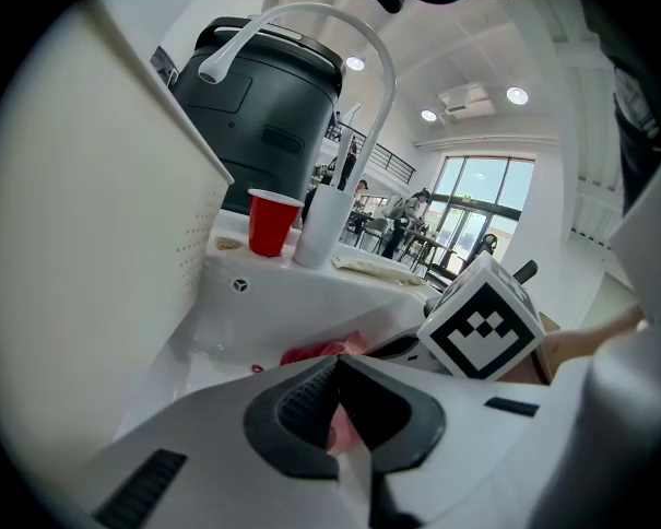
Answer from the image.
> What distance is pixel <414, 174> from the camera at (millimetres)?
5721 mm
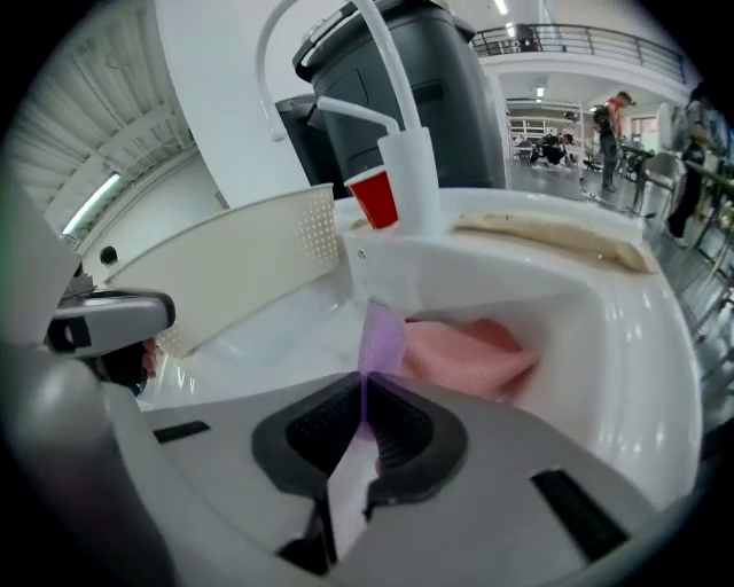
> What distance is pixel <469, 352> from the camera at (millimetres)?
162 mm
